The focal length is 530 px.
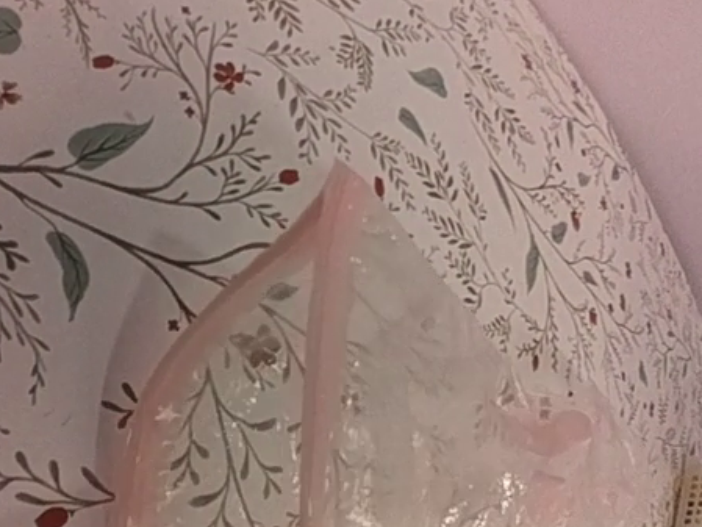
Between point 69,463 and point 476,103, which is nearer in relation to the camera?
point 69,463

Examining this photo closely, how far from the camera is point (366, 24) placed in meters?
0.261

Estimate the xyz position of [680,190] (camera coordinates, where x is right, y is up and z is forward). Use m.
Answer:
(0.382, 0.088, 0.535)

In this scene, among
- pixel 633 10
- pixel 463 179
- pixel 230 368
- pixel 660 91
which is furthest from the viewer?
pixel 660 91

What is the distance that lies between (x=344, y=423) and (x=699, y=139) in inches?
19.51

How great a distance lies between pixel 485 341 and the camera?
0.914 ft

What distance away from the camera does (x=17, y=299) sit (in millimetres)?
135

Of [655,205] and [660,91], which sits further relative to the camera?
[655,205]

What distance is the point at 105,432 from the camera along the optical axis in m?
0.146

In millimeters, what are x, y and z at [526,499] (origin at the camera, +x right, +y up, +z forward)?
(107, -139, 287)

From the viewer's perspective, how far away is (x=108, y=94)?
16.4 cm

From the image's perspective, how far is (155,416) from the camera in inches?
6.20

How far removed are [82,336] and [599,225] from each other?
402 mm

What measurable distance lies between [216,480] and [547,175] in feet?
1.005

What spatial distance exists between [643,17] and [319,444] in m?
0.445

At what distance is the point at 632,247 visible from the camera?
470mm

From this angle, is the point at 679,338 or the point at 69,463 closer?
the point at 69,463

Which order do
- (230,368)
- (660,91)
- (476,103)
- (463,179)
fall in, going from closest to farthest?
(230,368) → (463,179) → (476,103) → (660,91)

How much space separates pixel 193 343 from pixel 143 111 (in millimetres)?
83

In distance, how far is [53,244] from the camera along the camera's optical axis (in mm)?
145

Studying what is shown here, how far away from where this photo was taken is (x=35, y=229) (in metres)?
0.142

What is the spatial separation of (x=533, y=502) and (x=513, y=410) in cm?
6.6

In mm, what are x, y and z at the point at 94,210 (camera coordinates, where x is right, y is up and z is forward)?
(-81, 18, 156)
